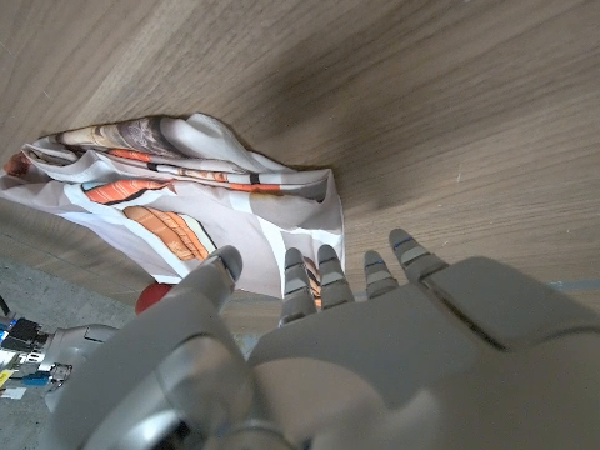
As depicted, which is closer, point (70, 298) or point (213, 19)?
point (213, 19)

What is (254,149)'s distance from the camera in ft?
0.70

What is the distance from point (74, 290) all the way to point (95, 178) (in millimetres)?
790

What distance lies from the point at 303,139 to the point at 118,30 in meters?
0.12

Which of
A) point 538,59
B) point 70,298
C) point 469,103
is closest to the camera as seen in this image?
point 538,59

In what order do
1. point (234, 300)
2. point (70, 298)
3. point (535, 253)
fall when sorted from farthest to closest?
1. point (70, 298)
2. point (234, 300)
3. point (535, 253)

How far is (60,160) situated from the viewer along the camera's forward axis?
23.4cm

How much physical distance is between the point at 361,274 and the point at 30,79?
1.153 ft

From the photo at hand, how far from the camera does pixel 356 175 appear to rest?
0.22m

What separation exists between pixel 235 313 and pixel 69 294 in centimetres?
53.6

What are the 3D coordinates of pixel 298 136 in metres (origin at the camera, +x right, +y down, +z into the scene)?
(-0.002, -0.057, 0.198)

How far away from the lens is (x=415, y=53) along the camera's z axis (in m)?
0.14

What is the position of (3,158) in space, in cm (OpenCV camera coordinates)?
(-32.1, -6.6, 29.4)

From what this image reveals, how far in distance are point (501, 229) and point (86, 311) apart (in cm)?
103.2

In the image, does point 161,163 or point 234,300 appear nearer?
point 161,163

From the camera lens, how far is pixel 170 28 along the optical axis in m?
0.15

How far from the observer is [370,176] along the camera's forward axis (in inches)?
8.59

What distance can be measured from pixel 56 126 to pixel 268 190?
0.19 m

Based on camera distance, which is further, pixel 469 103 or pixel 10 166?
pixel 10 166

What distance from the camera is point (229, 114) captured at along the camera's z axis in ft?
0.63

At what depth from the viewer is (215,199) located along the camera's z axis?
0.748 feet

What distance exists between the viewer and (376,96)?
0.16 m

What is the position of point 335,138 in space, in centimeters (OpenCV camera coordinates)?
(2.4, -5.5, 19.3)
